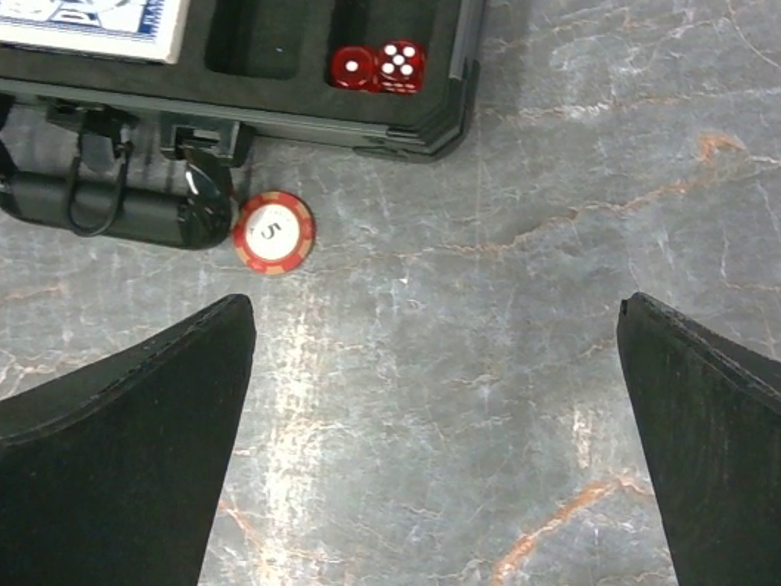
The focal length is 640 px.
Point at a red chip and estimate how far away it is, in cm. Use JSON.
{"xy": [272, 235], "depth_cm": 30.4}
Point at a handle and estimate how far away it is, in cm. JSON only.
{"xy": [50, 201], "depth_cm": 29.9}
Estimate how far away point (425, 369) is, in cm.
29.0
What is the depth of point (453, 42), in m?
0.25
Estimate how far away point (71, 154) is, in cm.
32.4
